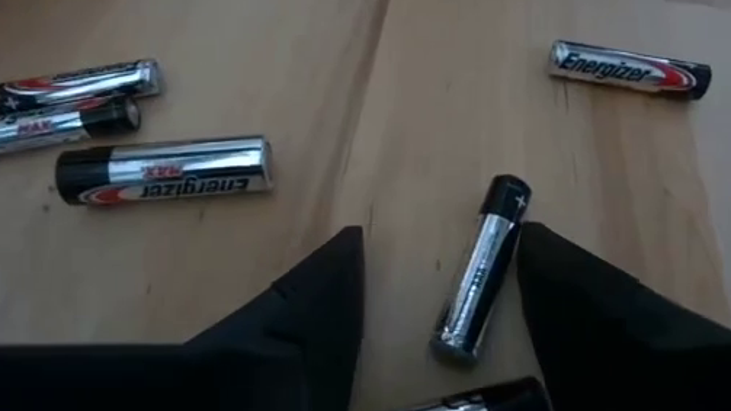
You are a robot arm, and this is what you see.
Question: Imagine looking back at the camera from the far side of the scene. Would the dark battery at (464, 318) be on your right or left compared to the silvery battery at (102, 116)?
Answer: Left.

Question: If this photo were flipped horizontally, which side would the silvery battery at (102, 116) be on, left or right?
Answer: Right.

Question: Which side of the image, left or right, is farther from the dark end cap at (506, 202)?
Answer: Left.

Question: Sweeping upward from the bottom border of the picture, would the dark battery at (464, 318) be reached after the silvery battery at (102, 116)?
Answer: No.

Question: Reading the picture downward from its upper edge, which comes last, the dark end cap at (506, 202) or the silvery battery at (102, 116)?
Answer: The dark end cap.

